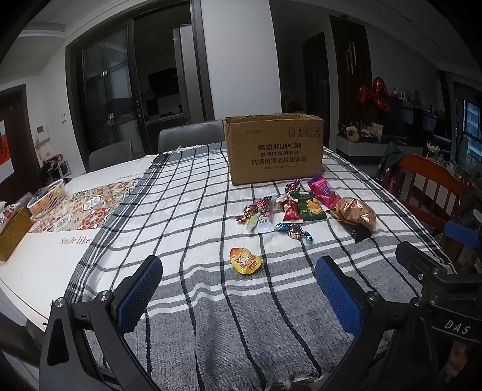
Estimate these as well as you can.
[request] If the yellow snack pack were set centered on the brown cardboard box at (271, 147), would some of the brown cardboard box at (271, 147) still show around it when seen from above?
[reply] yes
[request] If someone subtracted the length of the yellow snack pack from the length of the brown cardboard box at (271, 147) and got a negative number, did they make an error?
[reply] yes
